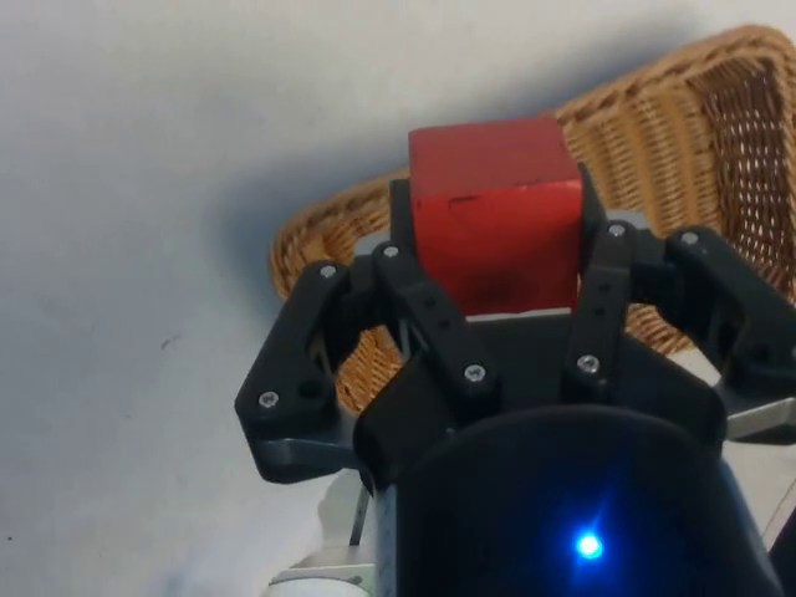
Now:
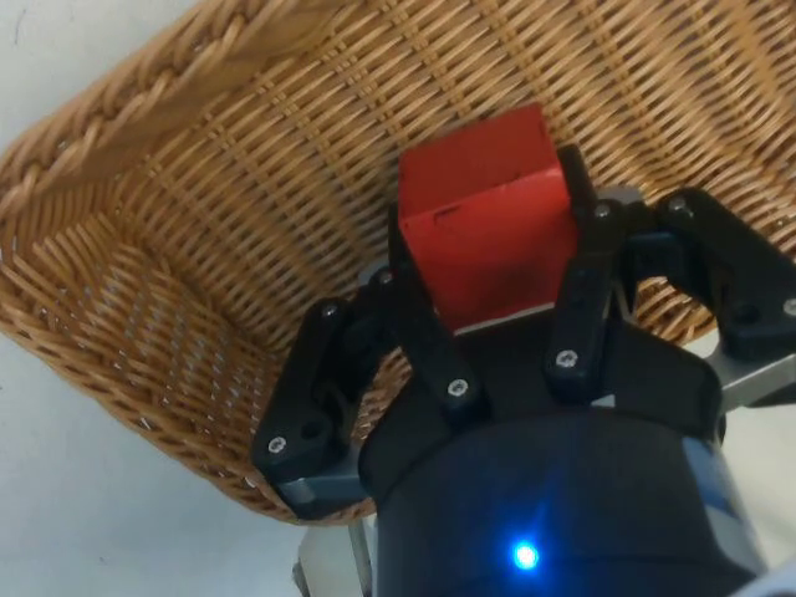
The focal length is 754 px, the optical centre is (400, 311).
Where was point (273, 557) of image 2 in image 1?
[303, 497]
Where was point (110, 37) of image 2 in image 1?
[360, 136]
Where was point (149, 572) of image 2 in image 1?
[210, 497]
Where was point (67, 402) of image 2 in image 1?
[220, 354]
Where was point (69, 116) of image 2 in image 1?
[377, 186]
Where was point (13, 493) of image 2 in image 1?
[145, 417]
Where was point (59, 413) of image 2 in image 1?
[210, 361]
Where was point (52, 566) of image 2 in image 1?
[141, 483]
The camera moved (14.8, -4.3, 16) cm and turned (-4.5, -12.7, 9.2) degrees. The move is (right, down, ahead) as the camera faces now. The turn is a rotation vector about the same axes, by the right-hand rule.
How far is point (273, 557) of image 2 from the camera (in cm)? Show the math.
In image 1: (303, 497)
Lens distortion: small
Without the rotation = (303, 497) rotated by (4.5, 12.7, -9.2) degrees = (496, 435)
Shift in x = 496 - 273 = 223 px
Pixels from centre = 496 - 400 = 96 px
Depth = (focal length * move right - pixels from centre * move ahead) / shift = (754 * 14.8 - 96 * 16) / 223 = (11159.2 - 1536) / 223 = 9623.2 / 223 = 43.2 cm
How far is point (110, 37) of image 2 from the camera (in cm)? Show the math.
In image 1: (360, 136)
Lens distortion: small
Without the rotation = (360, 136) rotated by (4.5, 12.7, -9.2) degrees = (495, 66)
Shift in x = 495 - 110 = 385 px
Pixels from centre = 495 - 400 = 95 px
Depth = (focal length * move right - pixels from centre * move ahead) / shift = (754 * 14.8 - 95 * 16) / 385 = (11159.2 - 1520) / 385 = 9639.2 / 385 = 25.0 cm
